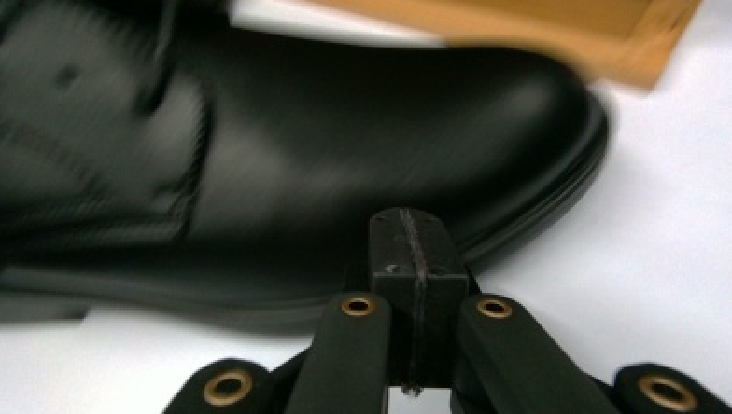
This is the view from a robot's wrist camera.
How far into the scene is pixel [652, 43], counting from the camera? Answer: That's 187 mm.
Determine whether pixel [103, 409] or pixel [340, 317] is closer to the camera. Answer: Should be pixel [340, 317].
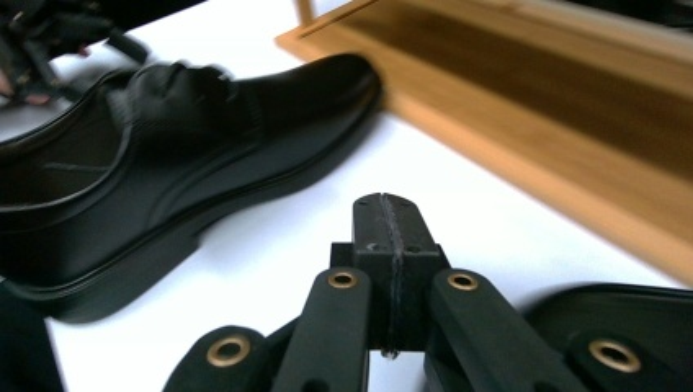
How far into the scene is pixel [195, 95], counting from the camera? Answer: That's 189 mm.
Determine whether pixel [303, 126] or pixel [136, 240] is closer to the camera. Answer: Should be pixel [136, 240].
